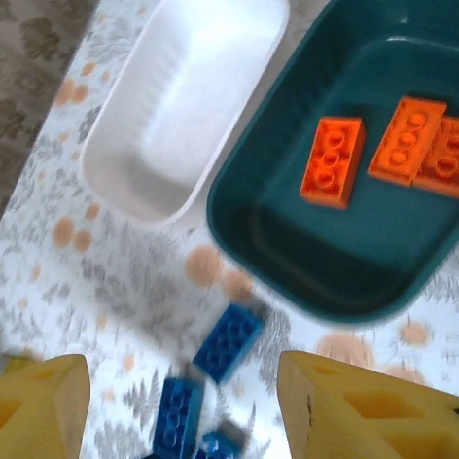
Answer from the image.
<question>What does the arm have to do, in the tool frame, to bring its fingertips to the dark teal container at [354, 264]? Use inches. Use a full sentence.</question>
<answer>Move the gripper 5.5 in right, 3.3 in down and 7.4 in forward.</answer>
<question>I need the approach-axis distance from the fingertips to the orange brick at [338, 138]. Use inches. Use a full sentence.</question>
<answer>The remaining forward travel before the fingers are even with the orange brick at [338, 138] is 9.0 in.</answer>
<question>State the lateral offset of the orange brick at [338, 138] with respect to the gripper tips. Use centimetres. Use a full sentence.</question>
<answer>Taken left-right from the claw, the orange brick at [338, 138] is located 12.7 cm right.</answer>
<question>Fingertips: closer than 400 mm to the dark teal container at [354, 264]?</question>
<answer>Yep</answer>
